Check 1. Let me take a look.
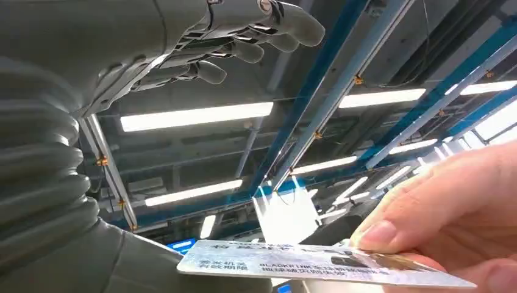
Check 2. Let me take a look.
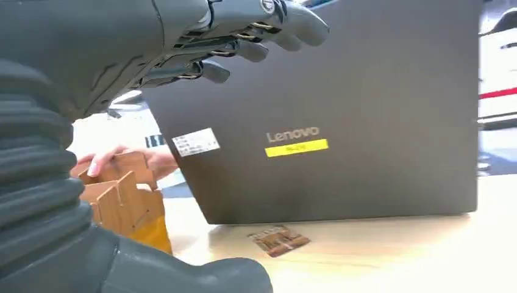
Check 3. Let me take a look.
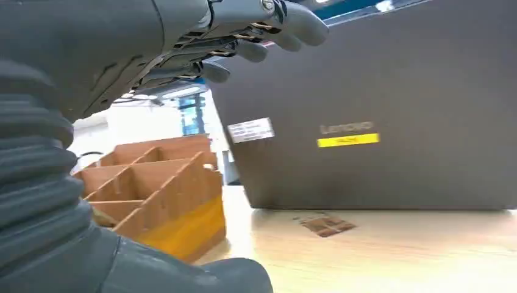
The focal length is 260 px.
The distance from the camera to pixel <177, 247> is 0.9 ft.
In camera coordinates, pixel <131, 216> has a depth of 0.7 ft.
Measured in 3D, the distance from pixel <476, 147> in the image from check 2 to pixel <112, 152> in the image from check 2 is 1.3 ft.
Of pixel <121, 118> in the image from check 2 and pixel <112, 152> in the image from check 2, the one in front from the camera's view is pixel <112, 152> in the image from check 2.
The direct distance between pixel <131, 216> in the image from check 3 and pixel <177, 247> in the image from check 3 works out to 0.2 ft.
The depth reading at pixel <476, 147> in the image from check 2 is 0.9 ft.
